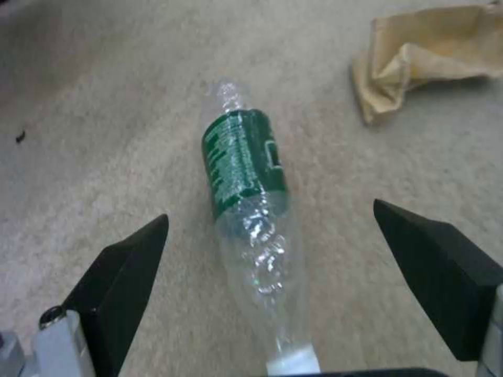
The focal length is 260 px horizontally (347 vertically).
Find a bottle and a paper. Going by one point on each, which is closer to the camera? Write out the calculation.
Bottle: pixel (257, 231), depth ≈ 16.2 cm
Paper: pixel (439, 43), depth ≈ 25.5 cm
Comparison: 16.2 < 25.5
Closer: bottle
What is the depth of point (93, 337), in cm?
7.2
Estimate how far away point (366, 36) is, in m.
0.328
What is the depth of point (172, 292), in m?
0.193
